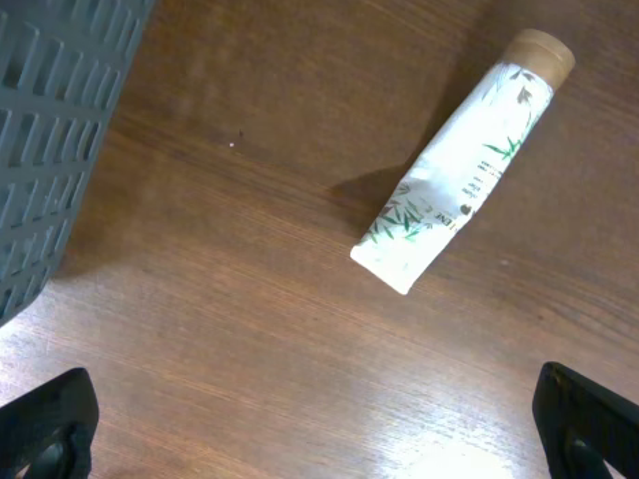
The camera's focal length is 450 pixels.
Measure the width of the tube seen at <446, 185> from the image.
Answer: I'd put it at 0.058m.
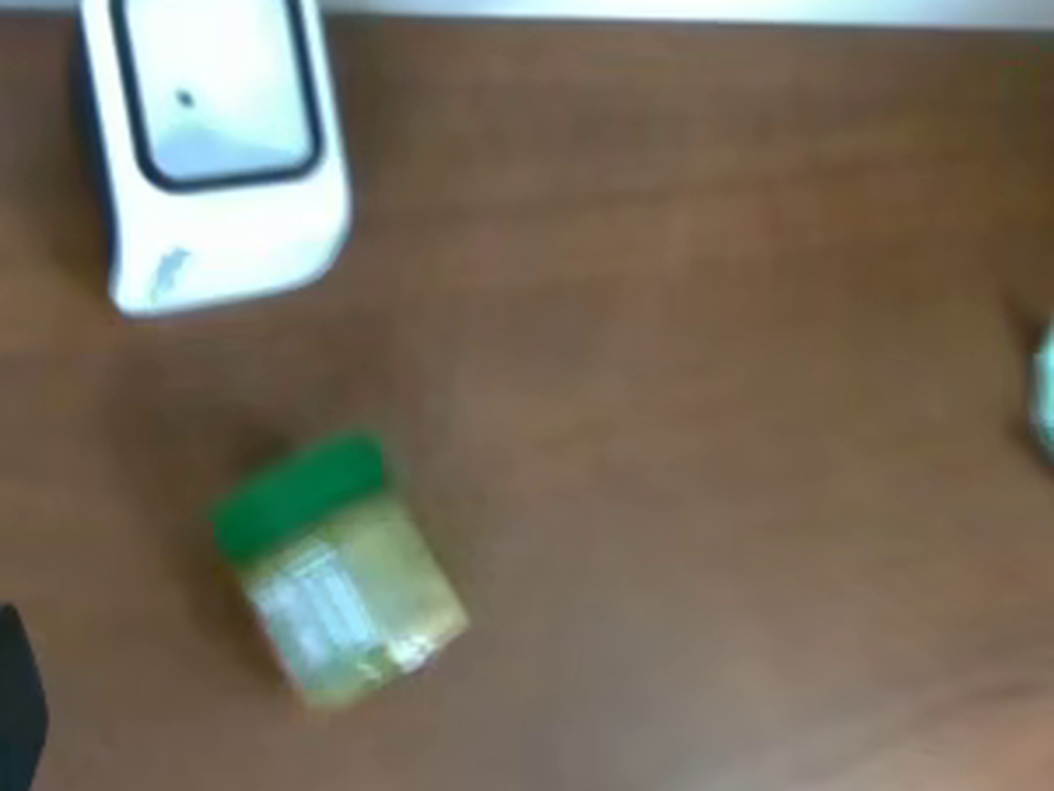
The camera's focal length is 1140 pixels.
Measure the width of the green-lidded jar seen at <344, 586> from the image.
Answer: I'd put it at 0.058m.
